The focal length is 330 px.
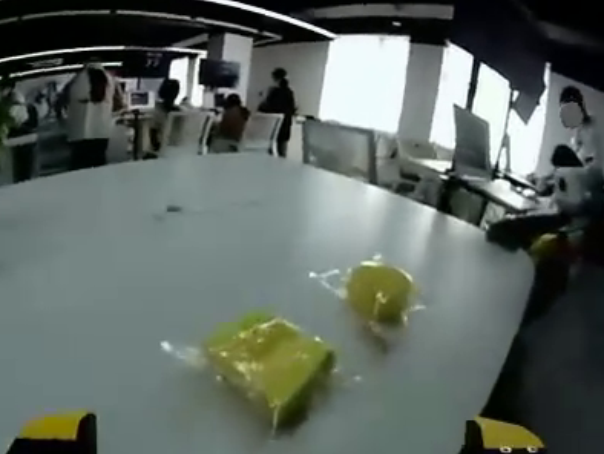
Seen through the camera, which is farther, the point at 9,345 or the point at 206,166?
the point at 206,166

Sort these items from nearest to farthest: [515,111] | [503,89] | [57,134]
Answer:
[515,111] < [57,134] < [503,89]

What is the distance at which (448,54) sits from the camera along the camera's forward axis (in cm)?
383.7

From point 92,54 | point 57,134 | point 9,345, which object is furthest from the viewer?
point 92,54

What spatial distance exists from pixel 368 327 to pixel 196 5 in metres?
5.394

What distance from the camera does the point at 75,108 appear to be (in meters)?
1.959

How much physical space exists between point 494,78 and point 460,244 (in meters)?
3.983

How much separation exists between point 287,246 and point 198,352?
27.4 centimetres

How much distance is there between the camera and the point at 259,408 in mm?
223

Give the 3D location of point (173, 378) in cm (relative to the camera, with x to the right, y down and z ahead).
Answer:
(-10.6, 12.4, 23.4)

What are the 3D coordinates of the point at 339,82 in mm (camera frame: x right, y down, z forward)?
(642, -2418, 4999)

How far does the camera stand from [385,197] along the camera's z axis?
974mm

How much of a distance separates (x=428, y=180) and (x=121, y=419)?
2353 millimetres

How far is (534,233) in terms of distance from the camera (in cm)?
42.4

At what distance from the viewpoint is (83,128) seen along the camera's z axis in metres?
2.037

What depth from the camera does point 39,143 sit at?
2.186 meters

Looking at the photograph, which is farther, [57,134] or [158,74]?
[158,74]

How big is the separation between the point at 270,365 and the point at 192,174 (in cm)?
77.5

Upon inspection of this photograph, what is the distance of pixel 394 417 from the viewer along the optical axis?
0.230m

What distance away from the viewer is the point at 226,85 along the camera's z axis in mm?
3396

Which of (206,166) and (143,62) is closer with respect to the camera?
(206,166)

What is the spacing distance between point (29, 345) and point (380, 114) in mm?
5055

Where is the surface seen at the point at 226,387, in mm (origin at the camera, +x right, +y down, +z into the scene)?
(-62, 130, 237)
